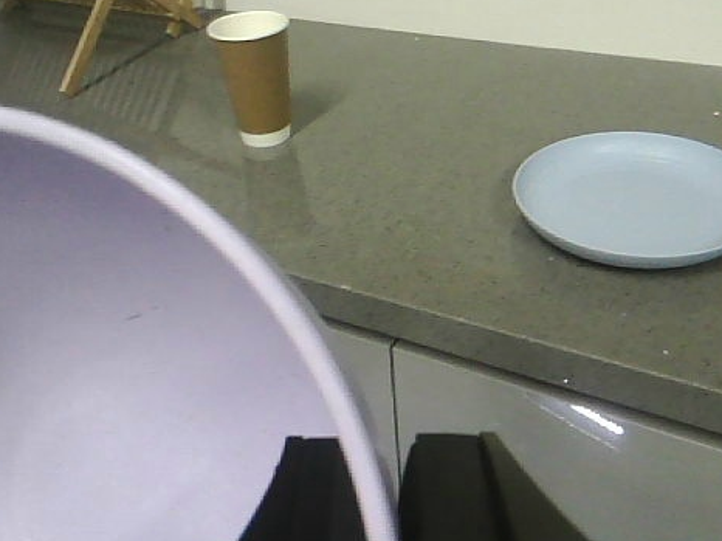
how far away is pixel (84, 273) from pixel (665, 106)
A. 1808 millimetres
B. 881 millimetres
B
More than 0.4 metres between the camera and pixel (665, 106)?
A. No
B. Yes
B
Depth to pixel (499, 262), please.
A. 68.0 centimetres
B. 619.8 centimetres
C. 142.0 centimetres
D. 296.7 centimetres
A
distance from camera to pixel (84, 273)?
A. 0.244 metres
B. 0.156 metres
B
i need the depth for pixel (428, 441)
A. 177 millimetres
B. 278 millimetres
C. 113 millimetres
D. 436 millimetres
C
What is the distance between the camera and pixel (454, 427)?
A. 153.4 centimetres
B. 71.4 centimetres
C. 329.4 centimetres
B
